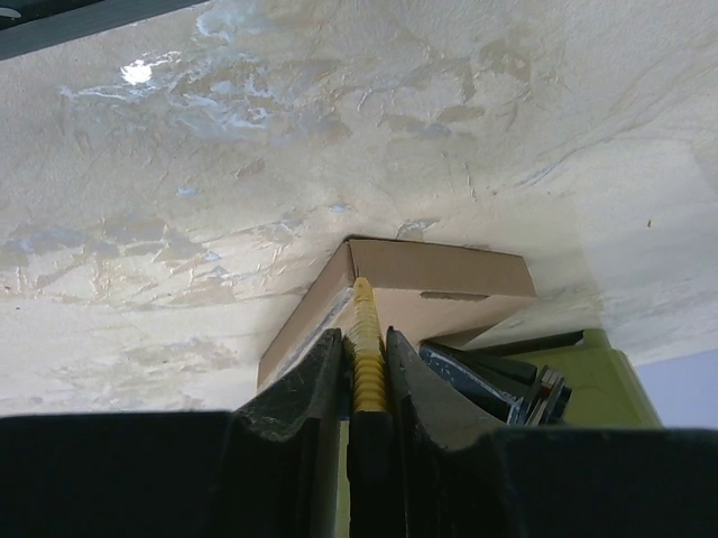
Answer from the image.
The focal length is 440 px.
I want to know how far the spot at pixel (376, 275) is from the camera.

Looks like 23.2 centimeters.

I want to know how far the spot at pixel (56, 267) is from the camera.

Looks like 22.2 centimeters.

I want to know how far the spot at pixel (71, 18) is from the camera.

Looks like 13.0 centimeters.

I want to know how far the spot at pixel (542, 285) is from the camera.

Looks like 34.9 centimeters.

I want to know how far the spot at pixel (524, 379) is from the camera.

Looks like 29.5 centimeters.

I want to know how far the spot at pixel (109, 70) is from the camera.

Looks like 13.8 centimeters.

